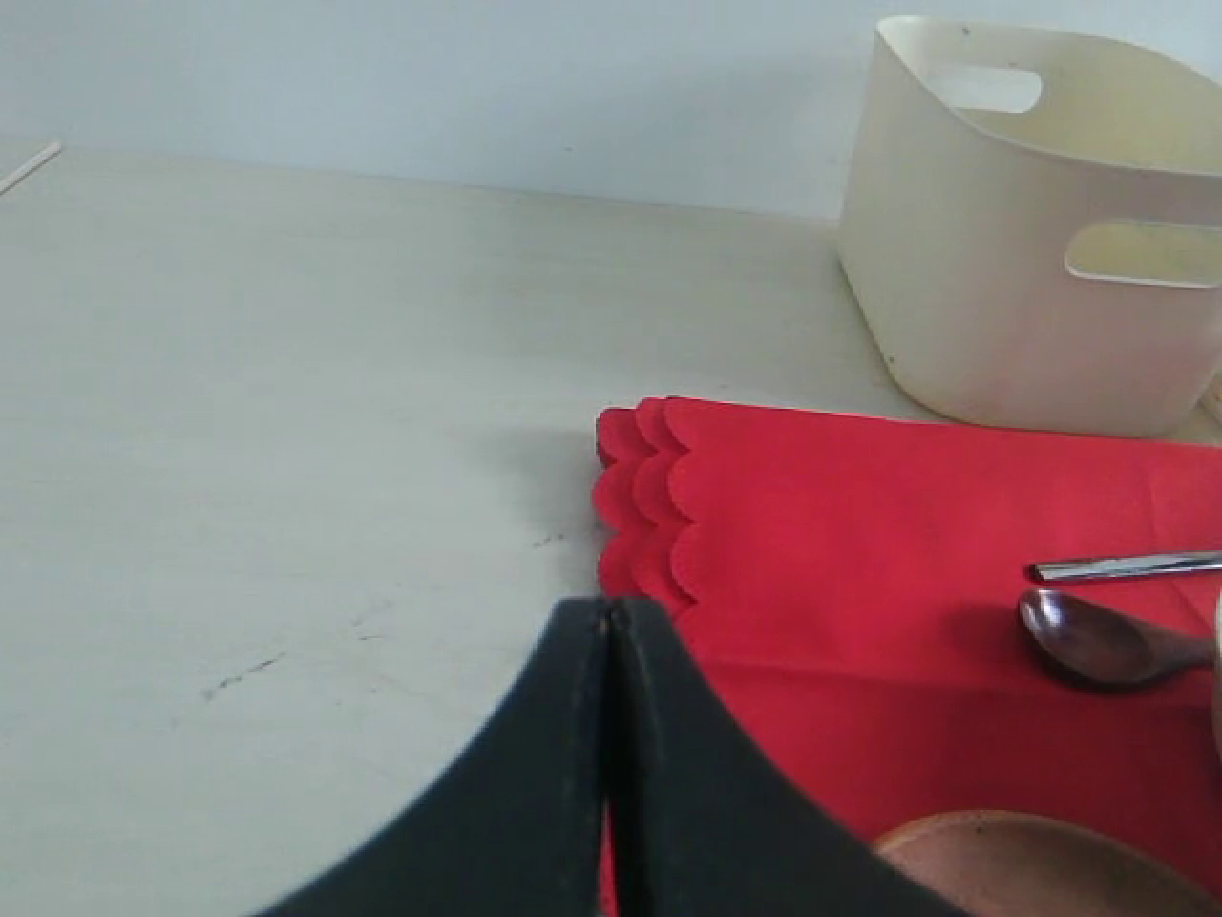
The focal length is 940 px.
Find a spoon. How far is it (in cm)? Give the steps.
Position in the image: (1096, 644)
Edges: (1022, 621), (1177, 670)
Size in pixels = √((1177 - 1022)² + (670 - 621)²) = 163 px
Real size ≈ 5.9 cm
Depth = focal length · real size / size in pixels = 940 · 5.9 / 163 = 34.0 cm
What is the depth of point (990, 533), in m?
0.40
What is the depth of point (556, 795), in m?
0.07
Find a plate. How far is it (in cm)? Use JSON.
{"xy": [1003, 864], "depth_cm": 27.7}
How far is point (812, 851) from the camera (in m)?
0.07
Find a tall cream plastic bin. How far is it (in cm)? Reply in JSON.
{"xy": [1033, 249], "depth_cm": 40.8}
